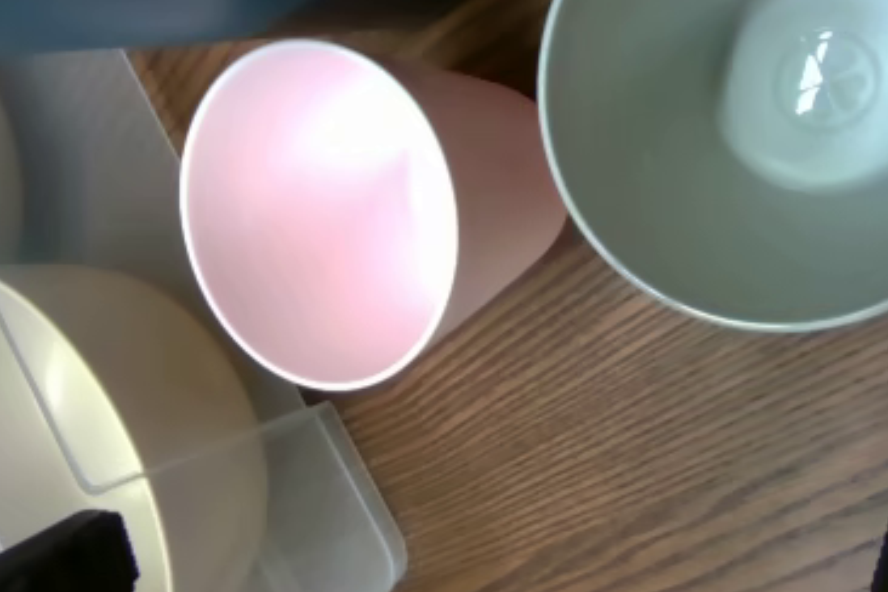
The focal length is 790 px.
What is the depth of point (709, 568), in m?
0.231
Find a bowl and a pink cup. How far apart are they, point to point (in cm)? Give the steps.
Bowl: pixel (809, 40), depth ≈ 18.8 cm
Pink cup: pixel (372, 205), depth ≈ 21.9 cm
Difference across the image ≈ 11.5 cm
Depth difference = 21.9 - 18.8 = 3.1 cm
Straight-line distance = √(difference across the image² + depth difference²) = √(11.5² + 3.1²) = 11.9 cm
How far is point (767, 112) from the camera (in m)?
0.195
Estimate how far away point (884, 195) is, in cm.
17.8
